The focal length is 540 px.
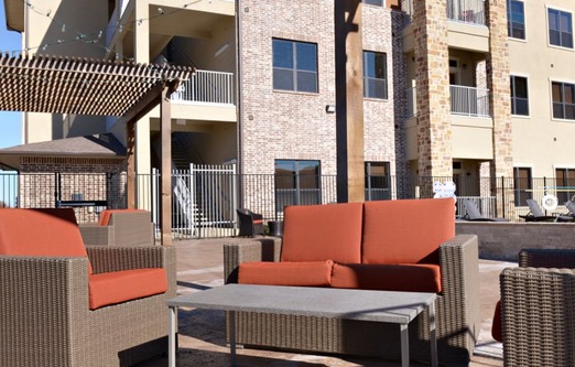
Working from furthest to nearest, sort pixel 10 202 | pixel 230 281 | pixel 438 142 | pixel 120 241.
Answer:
pixel 438 142 → pixel 10 202 → pixel 120 241 → pixel 230 281

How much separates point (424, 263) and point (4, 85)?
8.87m

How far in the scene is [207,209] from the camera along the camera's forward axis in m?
15.9

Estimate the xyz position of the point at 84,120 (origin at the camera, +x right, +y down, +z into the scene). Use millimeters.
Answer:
(-7463, -2303, 19907)

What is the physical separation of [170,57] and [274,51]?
24.8 ft

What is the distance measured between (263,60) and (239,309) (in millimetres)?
14225

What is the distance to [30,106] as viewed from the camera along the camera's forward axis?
12.1 m

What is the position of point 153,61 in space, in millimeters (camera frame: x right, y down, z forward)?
(-5262, -4801, 21388)

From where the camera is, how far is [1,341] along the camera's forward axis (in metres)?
3.15

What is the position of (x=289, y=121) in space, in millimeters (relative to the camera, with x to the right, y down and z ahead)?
(46, -1846, 16334)

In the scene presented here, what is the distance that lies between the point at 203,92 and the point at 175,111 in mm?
1636

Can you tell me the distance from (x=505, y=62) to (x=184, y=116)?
1136 cm

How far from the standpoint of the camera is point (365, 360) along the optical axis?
11.8 feet

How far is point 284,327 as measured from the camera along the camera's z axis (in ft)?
11.7

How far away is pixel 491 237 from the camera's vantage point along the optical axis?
30.3 ft

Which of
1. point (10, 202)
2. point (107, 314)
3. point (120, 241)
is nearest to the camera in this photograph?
point (107, 314)

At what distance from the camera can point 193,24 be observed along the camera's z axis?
56.7 ft

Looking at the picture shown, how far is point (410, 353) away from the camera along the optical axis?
3.32 meters

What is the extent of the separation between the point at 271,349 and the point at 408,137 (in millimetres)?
15109

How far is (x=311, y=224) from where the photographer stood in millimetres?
4377

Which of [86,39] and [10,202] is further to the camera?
[86,39]

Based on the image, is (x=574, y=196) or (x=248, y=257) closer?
(x=248, y=257)

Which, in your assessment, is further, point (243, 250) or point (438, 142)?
point (438, 142)
